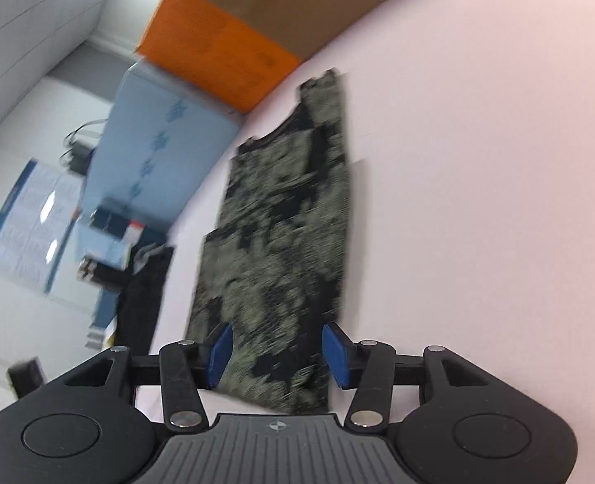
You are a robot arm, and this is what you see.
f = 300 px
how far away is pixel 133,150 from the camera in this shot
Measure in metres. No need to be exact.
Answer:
It's about 0.56 metres away.
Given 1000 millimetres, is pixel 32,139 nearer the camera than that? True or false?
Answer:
False.
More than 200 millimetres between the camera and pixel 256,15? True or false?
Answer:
True.
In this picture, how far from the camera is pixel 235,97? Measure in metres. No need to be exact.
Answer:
Maybe 0.54 metres.
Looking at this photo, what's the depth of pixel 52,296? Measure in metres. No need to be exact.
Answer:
Approximately 1.77 metres.
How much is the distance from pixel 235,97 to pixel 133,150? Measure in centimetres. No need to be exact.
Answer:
25 centimetres or so.
